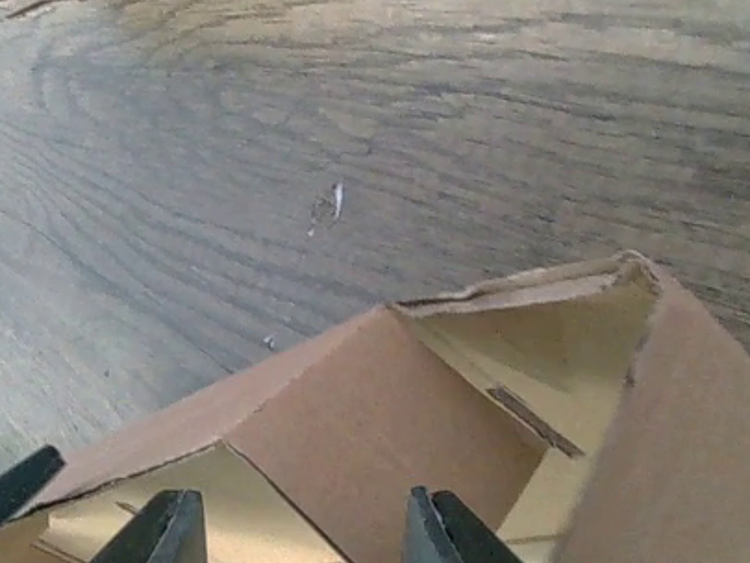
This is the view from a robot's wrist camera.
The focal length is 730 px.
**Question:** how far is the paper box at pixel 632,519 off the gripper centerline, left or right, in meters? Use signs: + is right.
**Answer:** +0.04

